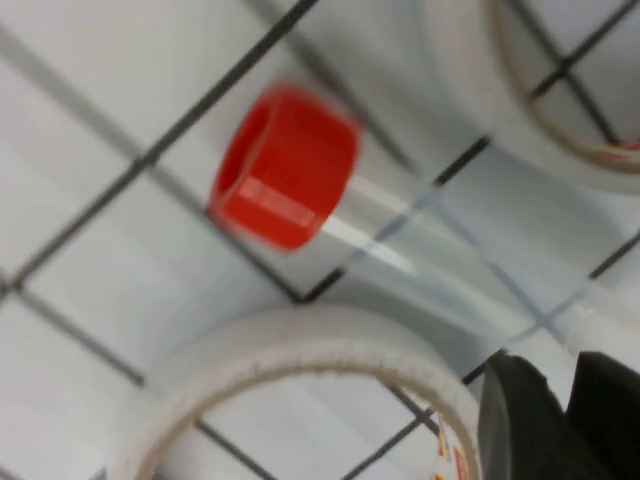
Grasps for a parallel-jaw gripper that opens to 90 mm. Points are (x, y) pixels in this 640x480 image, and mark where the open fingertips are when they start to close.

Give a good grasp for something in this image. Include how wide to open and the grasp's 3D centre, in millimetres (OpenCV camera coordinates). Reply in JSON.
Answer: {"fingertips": [[183, 103], [359, 201]], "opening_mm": 39, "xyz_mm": [-9, -17, 118]}

